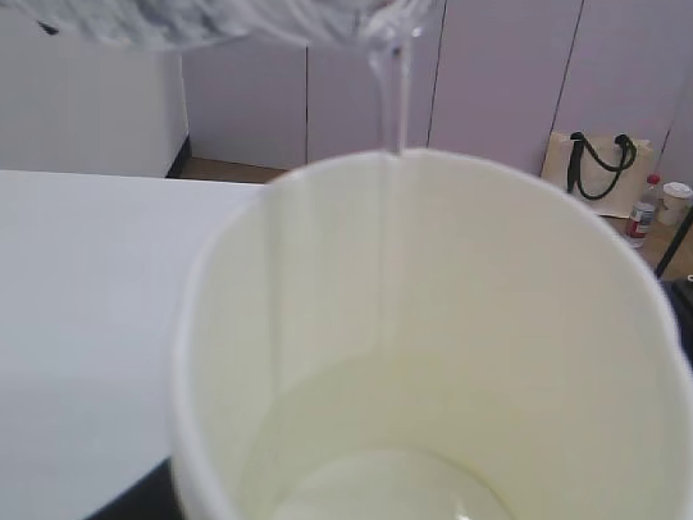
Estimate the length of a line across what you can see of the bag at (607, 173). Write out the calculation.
Actual size: about 36.5 cm
Edges: (546, 159), (644, 182)
Size in the image = sqrt((644 - 546)^2 + (182 - 159)^2) = 101 px
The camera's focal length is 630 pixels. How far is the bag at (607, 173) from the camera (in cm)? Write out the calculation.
Distance from the camera = focal length * actual size / size in the image = 630 * 36.5 / 101 = 227.7 cm
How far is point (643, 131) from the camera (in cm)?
214.2
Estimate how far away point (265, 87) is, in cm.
196.0
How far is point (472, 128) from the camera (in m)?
2.073
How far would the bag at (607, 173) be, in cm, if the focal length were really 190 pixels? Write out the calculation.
Distance from the camera = focal length * actual size / size in the image = 190 * 36.5 / 101 = 68.7 cm
